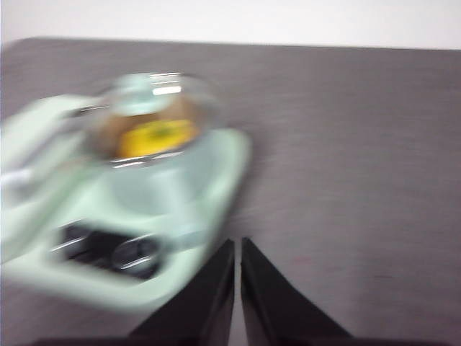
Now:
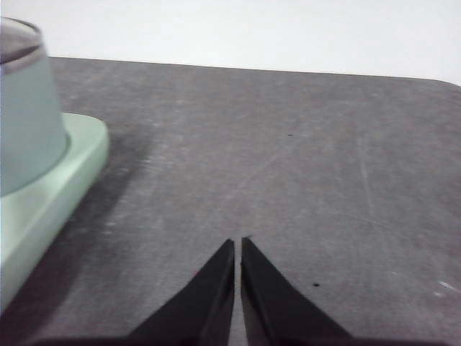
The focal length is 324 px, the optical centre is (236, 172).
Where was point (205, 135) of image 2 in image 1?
[318, 135]
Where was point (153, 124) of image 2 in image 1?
[277, 120]
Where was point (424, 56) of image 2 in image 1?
out of view
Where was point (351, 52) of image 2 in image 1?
out of view
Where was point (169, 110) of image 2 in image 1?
[290, 105]
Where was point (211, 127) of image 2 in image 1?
[324, 126]
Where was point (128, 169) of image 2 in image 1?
[258, 165]
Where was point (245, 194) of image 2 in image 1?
[344, 198]
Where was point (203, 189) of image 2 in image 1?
[312, 190]
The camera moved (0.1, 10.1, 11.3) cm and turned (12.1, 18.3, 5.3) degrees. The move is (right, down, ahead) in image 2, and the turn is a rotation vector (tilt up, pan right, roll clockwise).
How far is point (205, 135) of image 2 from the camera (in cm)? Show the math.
In image 1: (318, 135)
Lens distortion: small
With the camera's turn undone = (318, 135) rotated by (-12.1, -18.3, -5.3) degrees = (212, 202)
Shift in y = 202 − 135 = 67 px
Pixels from centre = 202 − 172 = 30 px
Depth = (focal length × move down − pixels from centre × move ahead) / shift = (324 × 10.1 − 30 × 11.3) / 67 = (3272.4 − 339) / 67 = 2933.4 / 67 = 43.8 cm
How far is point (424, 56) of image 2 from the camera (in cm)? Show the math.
In image 1: out of view, so can't triangulate
Estimated depth ≈ 65.3 cm
